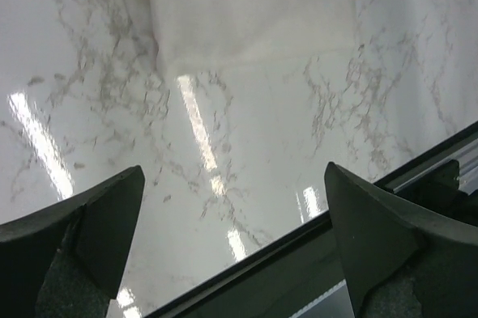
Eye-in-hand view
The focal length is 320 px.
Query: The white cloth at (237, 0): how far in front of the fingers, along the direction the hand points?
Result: 23.4 cm.
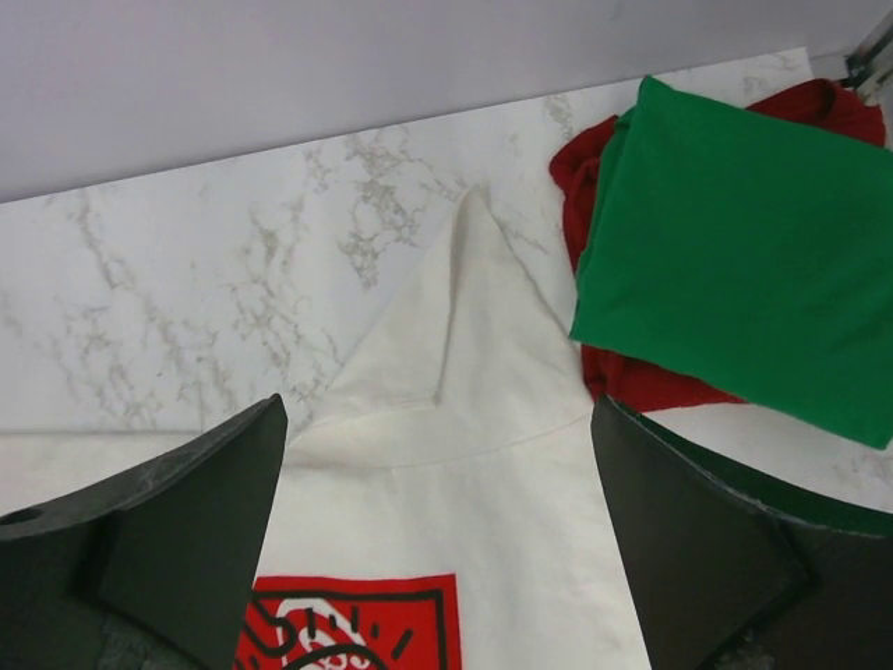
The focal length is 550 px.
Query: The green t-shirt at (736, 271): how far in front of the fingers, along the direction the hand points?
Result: 17.2 cm.
